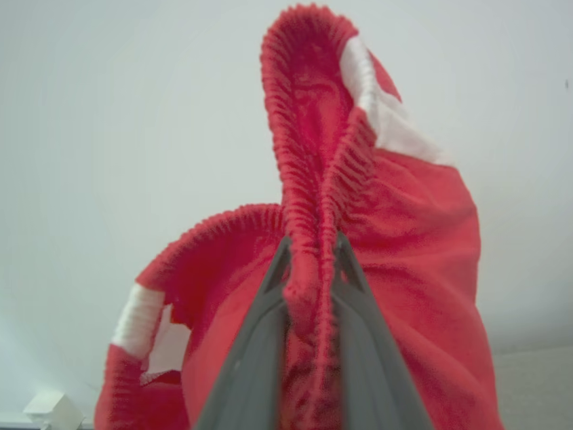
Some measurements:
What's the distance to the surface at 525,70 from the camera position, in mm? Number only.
322

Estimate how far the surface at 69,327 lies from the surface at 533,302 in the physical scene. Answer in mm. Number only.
774

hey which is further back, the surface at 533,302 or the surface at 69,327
surface at 69,327

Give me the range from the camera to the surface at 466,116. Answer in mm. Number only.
349

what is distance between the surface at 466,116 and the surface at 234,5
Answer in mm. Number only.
277

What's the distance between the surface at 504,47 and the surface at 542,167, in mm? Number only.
138

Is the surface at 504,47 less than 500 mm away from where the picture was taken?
Yes.

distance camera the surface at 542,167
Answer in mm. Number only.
349

